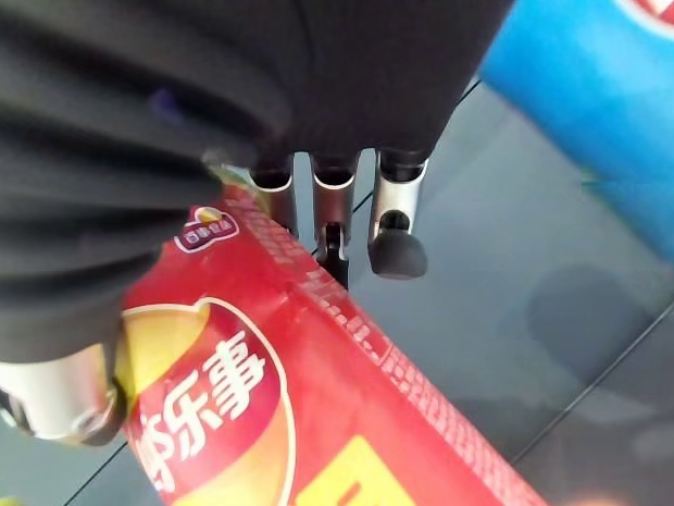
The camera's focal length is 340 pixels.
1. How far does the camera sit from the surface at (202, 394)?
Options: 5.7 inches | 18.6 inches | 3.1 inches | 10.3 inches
3.1 inches
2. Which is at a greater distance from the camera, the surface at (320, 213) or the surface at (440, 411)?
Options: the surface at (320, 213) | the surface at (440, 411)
the surface at (320, 213)
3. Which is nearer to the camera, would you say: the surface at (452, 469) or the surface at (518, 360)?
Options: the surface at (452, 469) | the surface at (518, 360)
the surface at (452, 469)
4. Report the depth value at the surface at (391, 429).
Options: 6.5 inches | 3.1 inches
3.1 inches
